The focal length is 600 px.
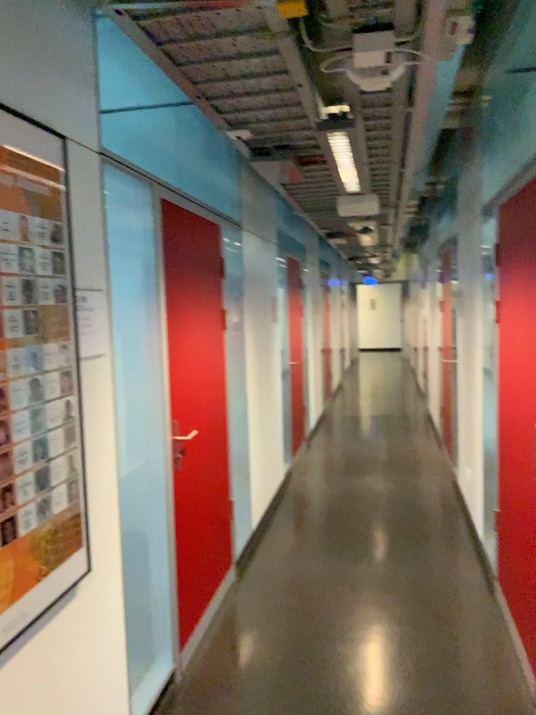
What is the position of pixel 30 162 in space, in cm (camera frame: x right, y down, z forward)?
(-61, -49, 155)

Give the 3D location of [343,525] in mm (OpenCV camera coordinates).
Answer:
(566, 1296, 4422)

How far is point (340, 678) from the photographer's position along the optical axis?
261 centimetres

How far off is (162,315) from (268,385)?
7.52ft

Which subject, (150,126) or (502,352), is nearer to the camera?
(502,352)

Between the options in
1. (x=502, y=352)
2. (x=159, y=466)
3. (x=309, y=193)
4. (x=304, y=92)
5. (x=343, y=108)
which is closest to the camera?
(x=304, y=92)

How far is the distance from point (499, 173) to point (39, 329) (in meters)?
3.01

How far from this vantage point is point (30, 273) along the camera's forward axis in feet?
5.05

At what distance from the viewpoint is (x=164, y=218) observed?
2598 millimetres

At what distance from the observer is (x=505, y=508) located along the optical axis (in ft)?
9.26

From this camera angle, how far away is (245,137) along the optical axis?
2.42m

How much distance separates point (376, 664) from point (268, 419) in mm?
2267

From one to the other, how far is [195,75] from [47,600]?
1544mm

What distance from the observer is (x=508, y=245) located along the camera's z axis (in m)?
2.67

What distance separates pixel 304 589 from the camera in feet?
11.3

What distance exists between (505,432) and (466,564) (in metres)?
1.26

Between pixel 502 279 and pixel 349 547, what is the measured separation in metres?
2.11

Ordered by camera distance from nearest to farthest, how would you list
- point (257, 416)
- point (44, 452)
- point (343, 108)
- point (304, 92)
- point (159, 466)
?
point (44, 452)
point (304, 92)
point (343, 108)
point (159, 466)
point (257, 416)

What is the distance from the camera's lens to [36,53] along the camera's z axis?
162 cm

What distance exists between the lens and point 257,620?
312 cm

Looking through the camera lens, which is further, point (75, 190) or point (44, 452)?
point (75, 190)

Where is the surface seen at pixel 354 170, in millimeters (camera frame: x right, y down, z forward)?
(400, -818, 2729)

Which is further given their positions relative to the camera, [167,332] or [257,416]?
[257,416]
